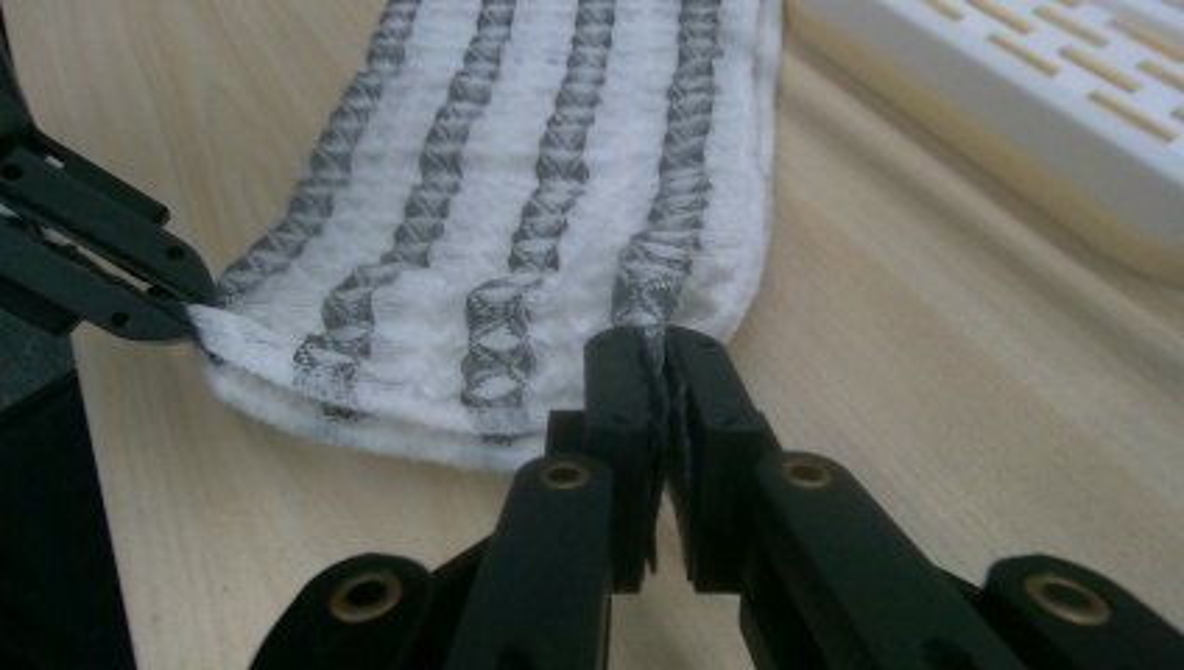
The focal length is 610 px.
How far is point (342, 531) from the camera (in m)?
0.135
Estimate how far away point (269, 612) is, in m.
0.128
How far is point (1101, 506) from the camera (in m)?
0.118
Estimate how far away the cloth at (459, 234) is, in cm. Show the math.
Physical span ~ 13.6 cm
Edges: (266, 234), (766, 234)
Span in pixels = 766 - 266 = 500 px
Distance from the camera = focal length * physical span / span in pixels = 610 * 13.6 / 500 = 16.6 cm
